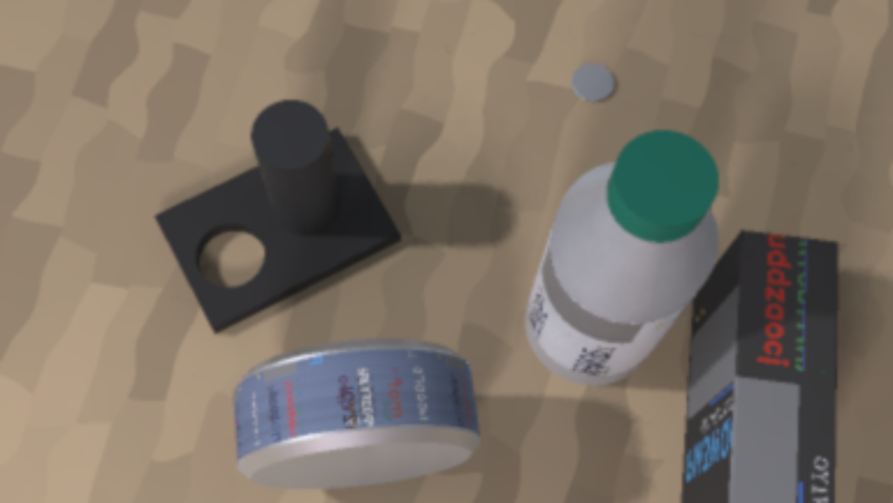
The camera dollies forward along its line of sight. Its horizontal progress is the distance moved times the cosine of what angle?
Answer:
Around 68°.
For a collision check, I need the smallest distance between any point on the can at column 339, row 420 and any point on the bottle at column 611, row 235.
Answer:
Around 3.4 cm.
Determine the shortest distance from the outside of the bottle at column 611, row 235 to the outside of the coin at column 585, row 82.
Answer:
Around 7.5 cm.
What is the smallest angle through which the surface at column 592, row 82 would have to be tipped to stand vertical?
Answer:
Around 90°.
